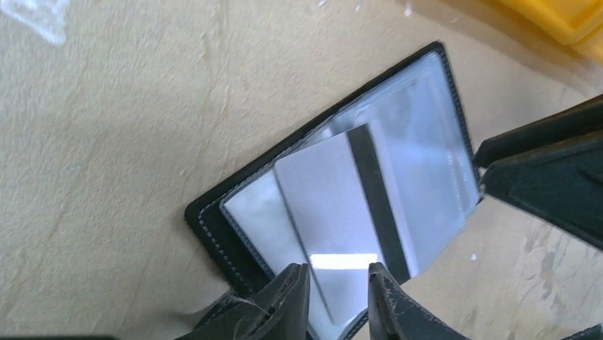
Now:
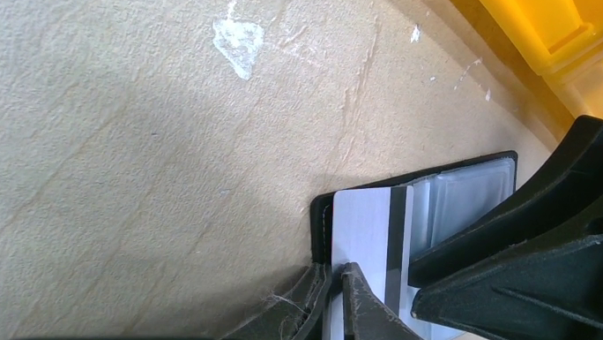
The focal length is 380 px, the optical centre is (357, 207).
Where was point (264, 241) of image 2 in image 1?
[142, 211]
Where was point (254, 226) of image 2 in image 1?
[125, 198]
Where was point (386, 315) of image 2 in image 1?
on the gripper
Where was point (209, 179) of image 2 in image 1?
[50, 158]
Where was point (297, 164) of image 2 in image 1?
[161, 126]
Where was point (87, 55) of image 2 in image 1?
out of view
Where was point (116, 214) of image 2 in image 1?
out of view
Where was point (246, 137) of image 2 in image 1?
[83, 106]
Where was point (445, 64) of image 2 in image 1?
out of view
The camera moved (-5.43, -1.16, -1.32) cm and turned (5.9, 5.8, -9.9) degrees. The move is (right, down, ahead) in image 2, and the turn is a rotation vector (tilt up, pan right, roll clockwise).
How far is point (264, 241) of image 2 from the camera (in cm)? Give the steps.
In image 1: (142, 211)
Lens distortion: small
Without the rotation = (142, 211) rotated by (-5.9, -5.8, 9.9) degrees = (87, 209)
Shift in x = 87 − 264 = -177 px
Pixels from centre = 87 − 357 = -270 px
Depth = (focal length × move right − pixels from centre × move ahead) ÷ shift = (380 × (-5.43) − (-270) × (-1.32)) ÷ (-177) = (-2063.4 − 356.4) ÷ (-177) = -2419.8 ÷ (-177) = 13.7 cm
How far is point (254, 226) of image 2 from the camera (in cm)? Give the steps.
In image 1: (125, 198)
Lens distortion: small
Without the rotation = (125, 198) rotated by (-5.9, -5.8, 9.9) degrees = (71, 192)
Shift in x = 71 − 254 = -183 px
Pixels from centre = 71 − 357 = -286 px
Depth = (focal length × move right − pixels from centre × move ahead) ÷ shift = (380 × (-5.43) − (-286) × (-1.32)) ÷ (-183) = (-2063.4 − 377.52) ÷ (-183) = -2440.92 ÷ (-183) = 13.3 cm
